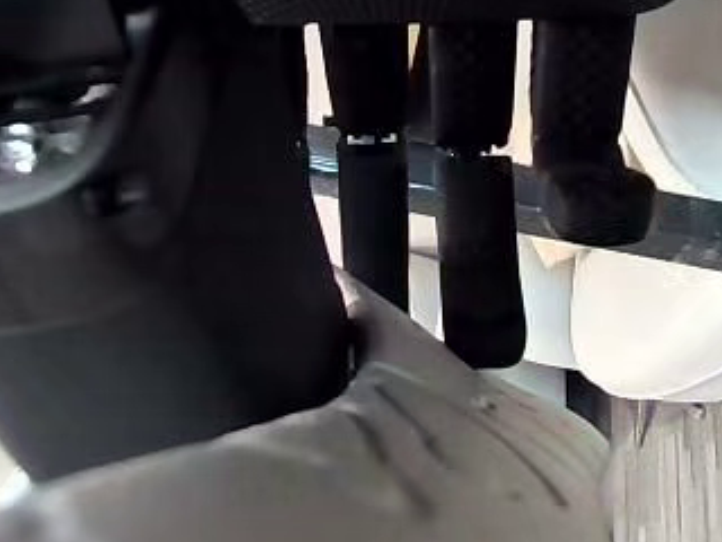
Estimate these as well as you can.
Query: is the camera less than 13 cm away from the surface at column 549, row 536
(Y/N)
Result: Y
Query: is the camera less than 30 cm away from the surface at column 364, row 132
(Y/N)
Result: Y
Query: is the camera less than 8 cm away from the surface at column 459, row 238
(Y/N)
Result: N
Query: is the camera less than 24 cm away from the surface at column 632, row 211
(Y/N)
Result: Y
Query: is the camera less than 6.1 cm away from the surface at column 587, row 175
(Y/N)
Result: N
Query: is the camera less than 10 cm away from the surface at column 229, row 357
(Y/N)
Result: Y
